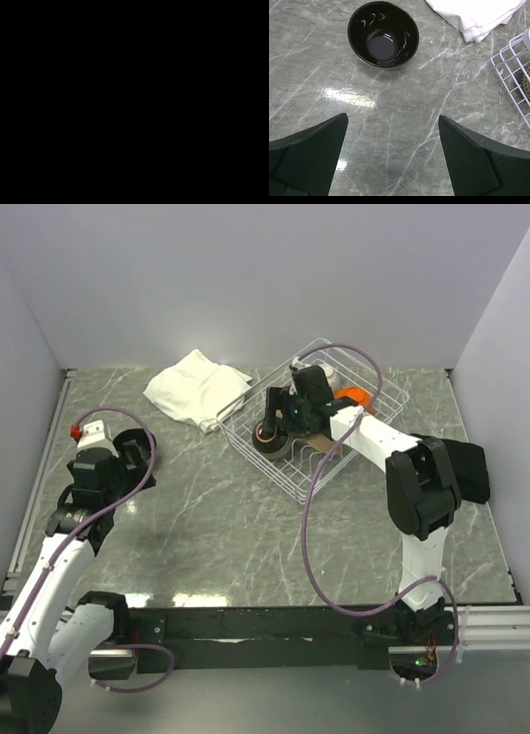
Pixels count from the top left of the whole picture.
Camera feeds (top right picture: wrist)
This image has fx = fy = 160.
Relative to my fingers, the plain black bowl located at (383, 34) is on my left.
